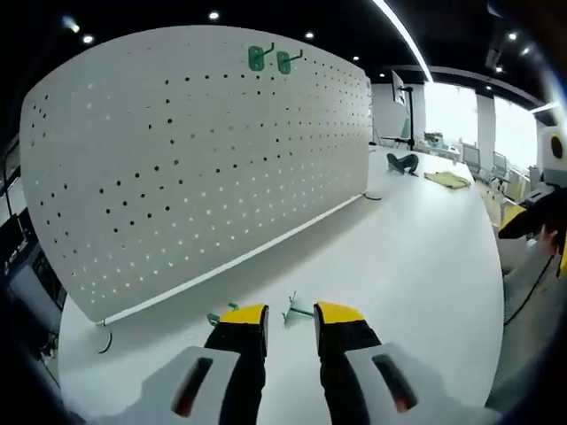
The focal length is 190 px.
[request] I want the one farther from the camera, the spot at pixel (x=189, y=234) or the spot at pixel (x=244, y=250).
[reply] the spot at pixel (x=244, y=250)
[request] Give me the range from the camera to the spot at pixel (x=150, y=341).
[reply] roughly 5.9 inches
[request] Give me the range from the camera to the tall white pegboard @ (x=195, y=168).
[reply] roughly 8.1 inches
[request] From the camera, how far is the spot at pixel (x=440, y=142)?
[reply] roughly 97.4 inches
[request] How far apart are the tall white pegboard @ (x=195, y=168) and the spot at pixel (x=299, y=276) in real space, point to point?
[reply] roughly 8.0 inches
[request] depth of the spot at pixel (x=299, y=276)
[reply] roughly 10.3 inches
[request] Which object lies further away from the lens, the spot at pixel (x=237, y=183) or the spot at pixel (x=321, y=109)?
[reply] the spot at pixel (x=321, y=109)
